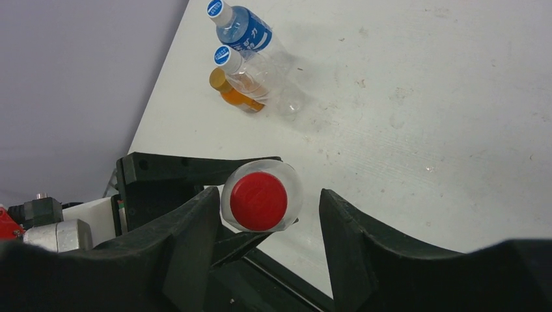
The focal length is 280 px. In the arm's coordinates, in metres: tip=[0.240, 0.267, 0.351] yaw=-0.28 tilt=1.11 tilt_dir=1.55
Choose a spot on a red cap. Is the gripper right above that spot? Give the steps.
Red cap: at (259, 195)
Going straight down, the gripper lands at: (277, 191)
Error right in the picture ≈ -0.009 m
Error up in the picture ≈ -0.002 m
Picture right, in the arm's axes = (cos(yaw), sin(yaw)) = (cos(-0.28), sin(-0.28)) = (0.961, -0.276)
Picture up, in the arm's axes = (-sin(yaw), cos(yaw)) = (0.276, 0.961)
Move = error right × picture right + error up × picture up = -0.009 × (0.961, -0.276) + (-0.002) × (0.276, 0.961) = (-0.009, 0.001) m
New position = tip + move = (0.240, 0.267) + (-0.009, 0.001) = (0.231, 0.268) m
Length of the move = √((-0.009)² + 0.001²) = 0.009 m
Lined up (within 0.02 m)? 0.009 < 0.02, so yes
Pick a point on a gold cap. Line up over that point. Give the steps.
Gold cap: at (215, 77)
Going straight down, the gripper lands at: (277, 191)
Error right in the picture ≈ -0.230 m
Error up in the picture ≈ 0.211 m
Picture right, in the arm's axes = (cos(yaw), sin(yaw)) = (cos(-0.28), sin(-0.28)) = (0.961, -0.276)
Picture up, in the arm's axes = (-sin(yaw), cos(yaw)) = (0.276, 0.961)
Move = error right × picture right + error up × picture up = -0.230 × (0.961, -0.276) + 0.211 × (0.276, 0.961) = (-0.163, 0.266) m
New position = tip + move = (0.240, 0.267) + (-0.163, 0.266) = (0.077, 0.533) m
Length of the move = √((-0.163)² + 0.266²) = 0.312 m
Lined up to begin with (within 0.02 m)? 0.312 ≥ 0.02, so no
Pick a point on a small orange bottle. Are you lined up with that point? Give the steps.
Small orange bottle: at (236, 102)
Going straight down, the gripper lands at: (277, 191)
Error right in the picture ≈ -0.224 m
Error up in the picture ≈ 0.182 m
Picture right, in the arm's axes = (cos(yaw), sin(yaw)) = (cos(-0.28), sin(-0.28)) = (0.961, -0.276)
Picture up, in the arm's axes = (-sin(yaw), cos(yaw)) = (0.276, 0.961)
Move = error right × picture right + error up × picture up = -0.224 × (0.961, -0.276) + 0.182 × (0.276, 0.961) = (-0.165, 0.237) m
New position = tip + move = (0.240, 0.267) + (-0.165, 0.237) = (0.075, 0.504) m
Length of the move = √((-0.165)² + 0.237²) = 0.289 m
Lined up (within 0.02 m)? 0.289 ≥ 0.02, so no
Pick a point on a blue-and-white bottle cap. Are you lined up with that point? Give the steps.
Blue-and-white bottle cap: at (228, 60)
Going straight down, the gripper lands at: (277, 191)
Error right in the picture ≈ -0.135 m
Error up in the picture ≈ 0.177 m
Picture right, in the arm's axes = (cos(yaw), sin(yaw)) = (cos(-0.28), sin(-0.28)) = (0.961, -0.276)
Picture up, in the arm's axes = (-sin(yaw), cos(yaw)) = (0.276, 0.961)
Move = error right × picture right + error up × picture up = -0.135 × (0.961, -0.276) + 0.177 × (0.276, 0.961) = (-0.081, 0.207) m
New position = tip + move = (0.240, 0.267) + (-0.081, 0.207) = (0.159, 0.474) m
Length of the move = √((-0.081)² + 0.207²) = 0.222 m
Lined up (within 0.02 m)? 0.222 ≥ 0.02, so no
